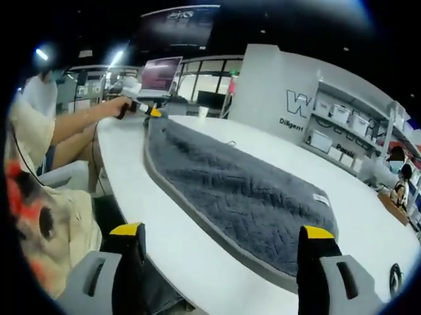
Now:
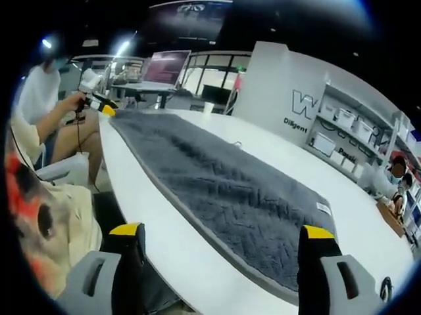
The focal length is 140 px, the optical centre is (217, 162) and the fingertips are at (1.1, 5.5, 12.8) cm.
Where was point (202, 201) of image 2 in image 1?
[197, 191]
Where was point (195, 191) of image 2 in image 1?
[189, 182]
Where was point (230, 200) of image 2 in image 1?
[224, 190]
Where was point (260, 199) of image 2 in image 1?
[252, 188]
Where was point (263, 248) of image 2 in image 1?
[255, 233]
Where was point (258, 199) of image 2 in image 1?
[251, 188]
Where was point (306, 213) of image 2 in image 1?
[301, 202]
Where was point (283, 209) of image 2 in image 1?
[277, 197]
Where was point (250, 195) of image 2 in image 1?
[242, 185]
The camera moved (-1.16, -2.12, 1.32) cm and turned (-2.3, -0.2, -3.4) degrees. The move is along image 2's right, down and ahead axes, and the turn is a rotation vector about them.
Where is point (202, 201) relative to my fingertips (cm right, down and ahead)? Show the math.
Same point in image 1: (197, 191)
Lens distortion: too large to triangulate
Estimated depth ≈ 18.8 cm
Right of the camera ≈ -2.0 cm
Down from the camera ≈ 5.4 cm
Offset = (right, down, depth) − fingertips = (-2.0, 5.4, 18.8) − (1.1, 5.5, 12.8) = (-3.1, -0.1, 6.0) cm
Is that point where the fingertips would close? no
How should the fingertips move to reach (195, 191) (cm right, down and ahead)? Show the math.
Same point in image 1: (189, 182)
Lens distortion: small
Corrected for the turn = (189, 182) rotated by (2.3, 0.2, 3.4) degrees = (189, 175)
Shift in y = 175 − 191 = -16 px
Pixels from centre = 175 − 162 = 13 px
Depth = (focal length × move down − pixels from centre × move ahead) / shift = (140 × (-2.12) − 13 × 1.32) / (-16) = (-296.8 − 17.16) / (-16) = -313.96 / (-16) = 19.6 cm
Right of the camera = (x − centre x) × depth / focal length = (195 − 217) × 19.6 / 140 = -3.1 cm
Down from the camera = (y − centre y) × depth / focal length = (191 − 162) × 19.6 / 140 = 4.1 cm
Offset = (right, down, depth) − fingertips = (-3.1, 4.1, 19.6) − (1.1, 5.5, 12.8) = (-4.2, -1.4, 6.8) cm
Is that point where the fingertips would close? no
